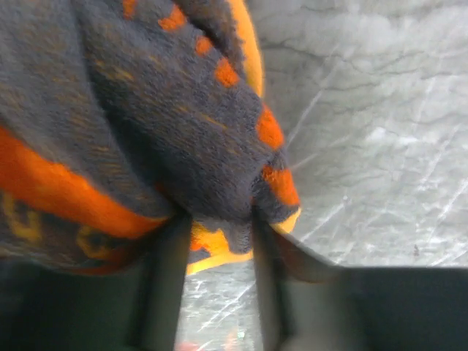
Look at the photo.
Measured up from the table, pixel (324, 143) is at 0.0 cm.
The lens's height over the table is 10.5 cm.
